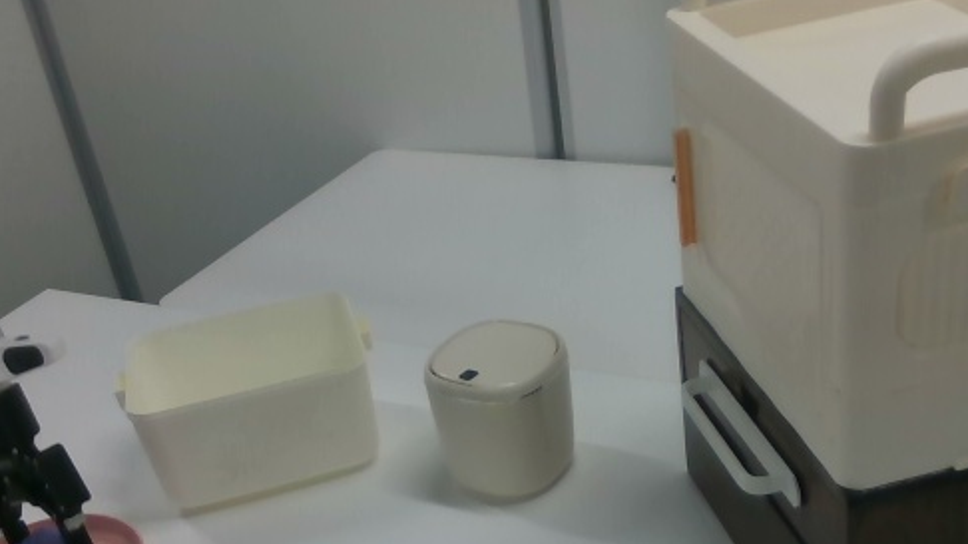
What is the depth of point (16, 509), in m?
1.176
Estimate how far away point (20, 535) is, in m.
1.180
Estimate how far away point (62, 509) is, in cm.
109.6
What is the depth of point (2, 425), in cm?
109.5
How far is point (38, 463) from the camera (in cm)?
108.7
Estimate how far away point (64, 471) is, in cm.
109.9
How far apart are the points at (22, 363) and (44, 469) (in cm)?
9.7
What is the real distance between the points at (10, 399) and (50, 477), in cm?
8.4
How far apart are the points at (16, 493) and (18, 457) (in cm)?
4.4
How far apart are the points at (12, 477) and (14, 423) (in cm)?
5.1
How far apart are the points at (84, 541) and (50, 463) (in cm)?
8.2
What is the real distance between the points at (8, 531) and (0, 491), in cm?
5.0
